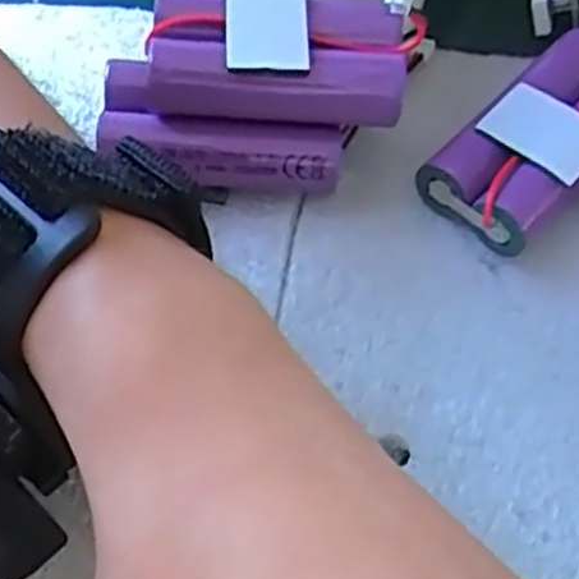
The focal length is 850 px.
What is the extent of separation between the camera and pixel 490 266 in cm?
24.2

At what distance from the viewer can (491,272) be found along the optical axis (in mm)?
241

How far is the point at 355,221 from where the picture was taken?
246mm

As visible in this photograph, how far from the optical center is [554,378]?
8.79 inches

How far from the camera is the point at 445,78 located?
0.276 metres

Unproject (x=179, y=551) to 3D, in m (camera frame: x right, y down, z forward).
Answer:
(-0.016, 0.038, 0.120)

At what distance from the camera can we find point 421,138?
252mm

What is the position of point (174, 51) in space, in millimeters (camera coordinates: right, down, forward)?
(-30, -59, 228)

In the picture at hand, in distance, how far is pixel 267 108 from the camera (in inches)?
9.13

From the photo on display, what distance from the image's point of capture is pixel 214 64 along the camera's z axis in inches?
8.98

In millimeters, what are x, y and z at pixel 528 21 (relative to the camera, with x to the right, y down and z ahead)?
(71, -78, 273)

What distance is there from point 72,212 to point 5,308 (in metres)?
0.021

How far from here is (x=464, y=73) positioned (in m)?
0.277
